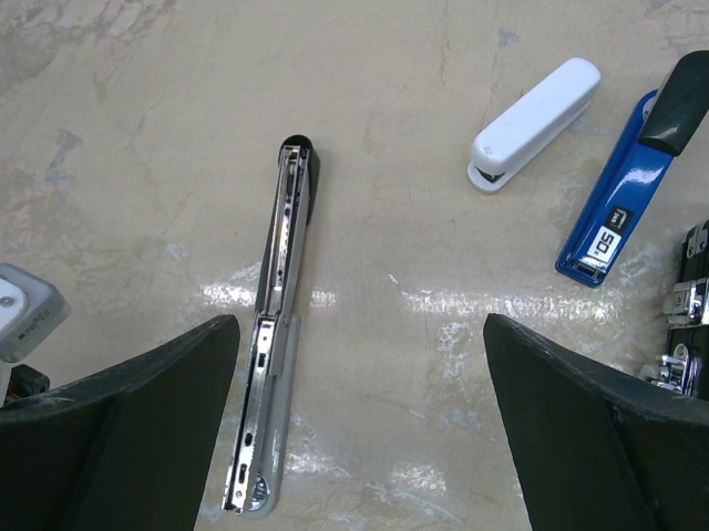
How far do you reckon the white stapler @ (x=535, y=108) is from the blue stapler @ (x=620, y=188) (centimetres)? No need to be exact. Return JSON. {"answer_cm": 7}
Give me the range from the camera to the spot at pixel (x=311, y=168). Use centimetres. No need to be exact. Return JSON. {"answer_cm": 34}
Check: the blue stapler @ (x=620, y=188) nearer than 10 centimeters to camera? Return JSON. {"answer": false}
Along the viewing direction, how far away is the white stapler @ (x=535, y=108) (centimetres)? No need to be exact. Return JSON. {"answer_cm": 28}
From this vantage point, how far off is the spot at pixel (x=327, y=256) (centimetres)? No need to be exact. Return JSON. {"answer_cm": 35}
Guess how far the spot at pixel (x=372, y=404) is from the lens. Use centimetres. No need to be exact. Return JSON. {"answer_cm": 32}
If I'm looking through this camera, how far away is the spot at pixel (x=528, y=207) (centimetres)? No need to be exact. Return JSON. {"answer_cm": 32}
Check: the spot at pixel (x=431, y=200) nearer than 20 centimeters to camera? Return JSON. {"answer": false}
